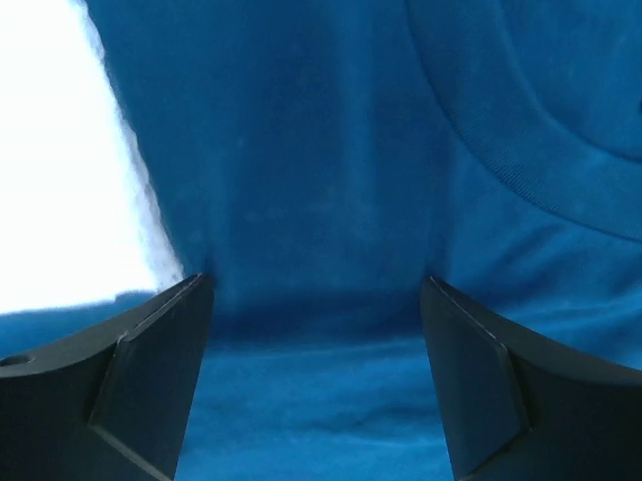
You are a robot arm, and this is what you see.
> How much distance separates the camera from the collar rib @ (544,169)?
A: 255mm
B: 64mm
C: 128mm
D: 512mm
C
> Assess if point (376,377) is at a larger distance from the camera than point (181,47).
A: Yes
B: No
A
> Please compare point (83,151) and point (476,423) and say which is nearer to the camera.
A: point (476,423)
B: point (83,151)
A
